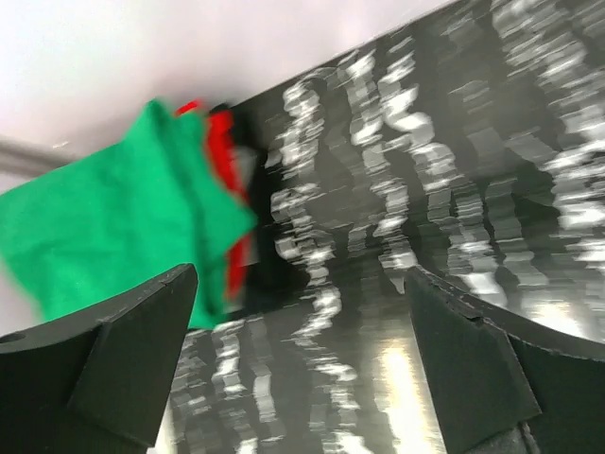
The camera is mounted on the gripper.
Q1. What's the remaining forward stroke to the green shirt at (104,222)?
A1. Estimated 0.154 m.

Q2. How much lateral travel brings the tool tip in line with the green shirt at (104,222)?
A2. Probably 0.194 m to the left.

